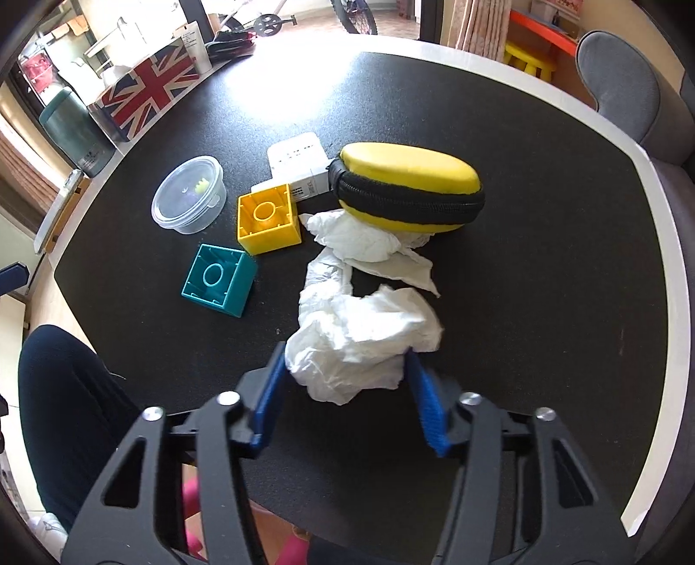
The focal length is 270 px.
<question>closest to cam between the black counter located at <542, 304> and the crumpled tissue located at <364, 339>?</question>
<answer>the crumpled tissue</answer>
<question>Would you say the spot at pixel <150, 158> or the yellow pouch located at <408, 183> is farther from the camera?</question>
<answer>the spot at pixel <150, 158></answer>
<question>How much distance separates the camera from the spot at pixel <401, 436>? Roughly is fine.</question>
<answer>0.11m</answer>
